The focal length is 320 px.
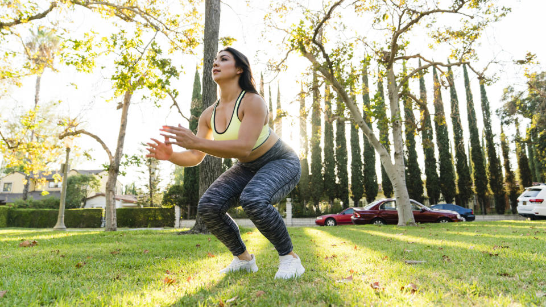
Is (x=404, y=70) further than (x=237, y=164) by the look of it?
Yes

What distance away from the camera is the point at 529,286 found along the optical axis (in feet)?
7.12

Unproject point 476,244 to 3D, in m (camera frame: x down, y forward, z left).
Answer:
(1.36, 4.74, -3.05)

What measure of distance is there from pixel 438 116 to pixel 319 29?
750 centimetres

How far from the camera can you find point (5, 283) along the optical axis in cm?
236

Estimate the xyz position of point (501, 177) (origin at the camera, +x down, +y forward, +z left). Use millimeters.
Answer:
(2365, 31016, -22400)

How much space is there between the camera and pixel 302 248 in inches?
198

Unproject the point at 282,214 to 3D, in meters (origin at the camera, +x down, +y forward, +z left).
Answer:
(5.02, 26.25, -0.78)

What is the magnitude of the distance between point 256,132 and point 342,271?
1479 millimetres

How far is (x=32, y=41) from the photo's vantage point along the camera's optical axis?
1476cm

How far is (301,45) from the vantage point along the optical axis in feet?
38.1

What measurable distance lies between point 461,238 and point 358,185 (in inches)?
1035

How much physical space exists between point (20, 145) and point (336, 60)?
1443cm

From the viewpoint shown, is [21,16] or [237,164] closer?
[237,164]

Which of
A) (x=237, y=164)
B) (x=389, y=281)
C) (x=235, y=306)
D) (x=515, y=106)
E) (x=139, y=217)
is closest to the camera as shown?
(x=235, y=306)

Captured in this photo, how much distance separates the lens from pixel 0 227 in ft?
82.7

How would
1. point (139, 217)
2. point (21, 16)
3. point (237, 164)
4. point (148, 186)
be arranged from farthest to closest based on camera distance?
point (148, 186)
point (139, 217)
point (21, 16)
point (237, 164)

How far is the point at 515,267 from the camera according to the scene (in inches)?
111

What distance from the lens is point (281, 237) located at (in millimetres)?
2605

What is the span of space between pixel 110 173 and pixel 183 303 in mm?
14742

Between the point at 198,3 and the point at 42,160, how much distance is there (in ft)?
35.7

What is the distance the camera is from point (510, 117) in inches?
1132

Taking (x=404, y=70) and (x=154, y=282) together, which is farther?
(x=404, y=70)
